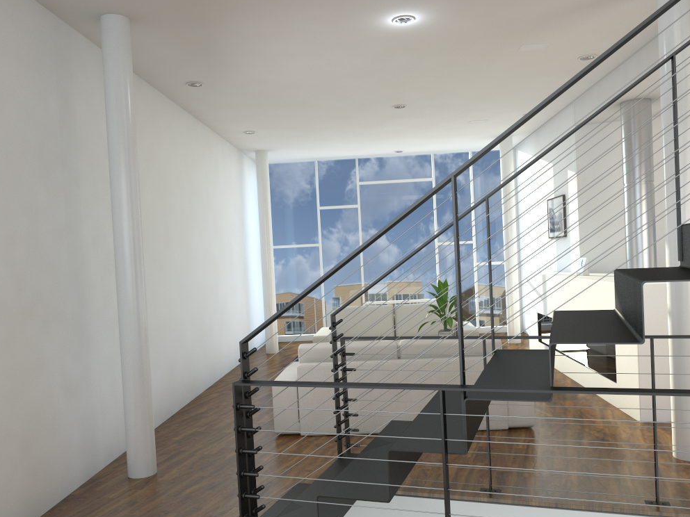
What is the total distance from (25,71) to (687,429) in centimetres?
361

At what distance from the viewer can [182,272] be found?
4936 millimetres

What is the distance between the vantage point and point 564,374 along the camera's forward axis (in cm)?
524

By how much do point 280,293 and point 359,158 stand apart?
6.91 feet

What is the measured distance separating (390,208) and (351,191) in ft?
1.86

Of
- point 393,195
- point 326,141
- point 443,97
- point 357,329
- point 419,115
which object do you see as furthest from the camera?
point 393,195

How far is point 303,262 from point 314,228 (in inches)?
18.5

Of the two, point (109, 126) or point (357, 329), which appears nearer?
point (109, 126)

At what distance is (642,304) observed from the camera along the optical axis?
1658 mm

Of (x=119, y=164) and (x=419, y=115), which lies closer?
(x=119, y=164)

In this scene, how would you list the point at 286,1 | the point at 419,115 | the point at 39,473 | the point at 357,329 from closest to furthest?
the point at 39,473 → the point at 286,1 → the point at 419,115 → the point at 357,329

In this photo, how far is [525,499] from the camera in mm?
2668

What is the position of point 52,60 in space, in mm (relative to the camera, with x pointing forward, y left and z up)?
(3117, 1463, 989)

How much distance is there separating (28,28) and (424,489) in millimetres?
2838

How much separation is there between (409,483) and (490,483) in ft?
1.28

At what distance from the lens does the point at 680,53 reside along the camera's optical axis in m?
3.03

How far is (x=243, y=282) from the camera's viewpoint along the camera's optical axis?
23.2 ft

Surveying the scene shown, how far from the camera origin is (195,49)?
3.78 m

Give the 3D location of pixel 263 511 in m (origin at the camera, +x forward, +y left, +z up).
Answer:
(2.69, 0.36, -1.12)

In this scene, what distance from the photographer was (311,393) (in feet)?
12.5

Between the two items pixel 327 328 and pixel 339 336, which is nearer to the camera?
pixel 339 336

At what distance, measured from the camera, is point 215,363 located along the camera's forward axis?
18.8 feet

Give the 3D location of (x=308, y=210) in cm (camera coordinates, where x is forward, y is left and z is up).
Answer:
(831, 49, 64)
